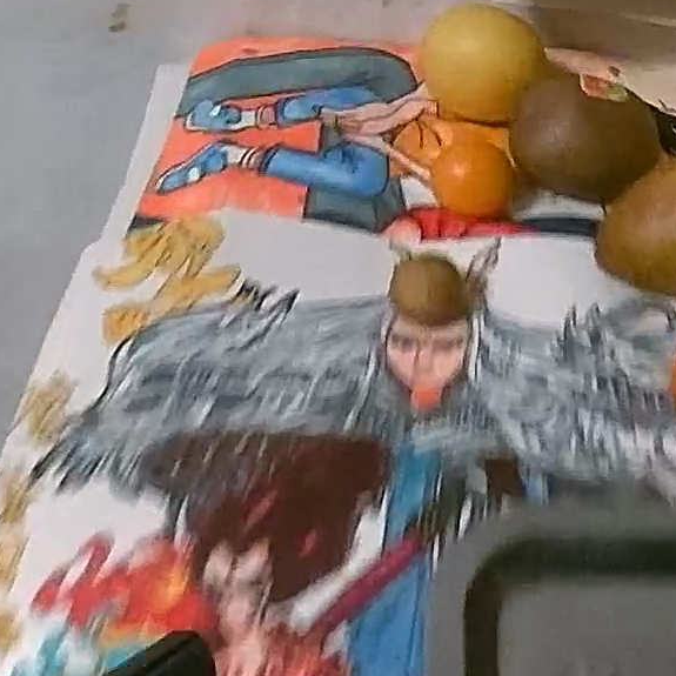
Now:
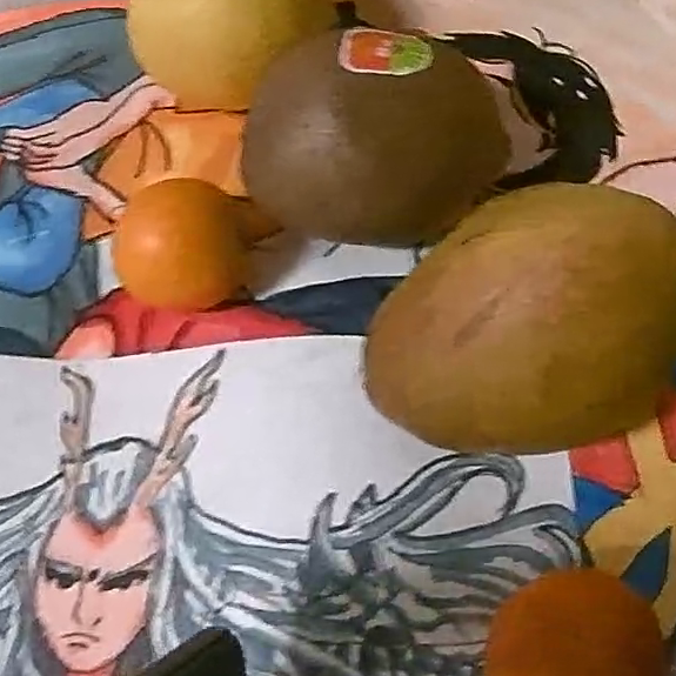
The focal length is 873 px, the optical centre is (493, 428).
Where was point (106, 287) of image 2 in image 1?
[409, 203]
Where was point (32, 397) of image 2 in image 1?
[371, 251]
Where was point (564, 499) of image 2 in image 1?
out of view
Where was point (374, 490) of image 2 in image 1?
[598, 308]
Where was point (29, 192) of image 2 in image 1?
[348, 145]
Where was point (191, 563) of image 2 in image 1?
[490, 338]
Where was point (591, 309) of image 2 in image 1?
out of view
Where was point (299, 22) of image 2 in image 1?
[536, 70]
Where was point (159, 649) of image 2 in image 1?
[474, 377]
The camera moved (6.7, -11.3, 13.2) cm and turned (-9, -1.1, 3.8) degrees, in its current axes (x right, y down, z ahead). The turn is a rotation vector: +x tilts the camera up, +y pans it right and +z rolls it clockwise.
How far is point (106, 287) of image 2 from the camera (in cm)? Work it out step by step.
In image 1: (409, 203)
Lens distortion: too large to triangulate
Depth ≈ 21.6 cm
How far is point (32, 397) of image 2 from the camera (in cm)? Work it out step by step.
In image 1: (371, 251)
Lens distortion: too large to triangulate
Depth ≈ 19.7 cm
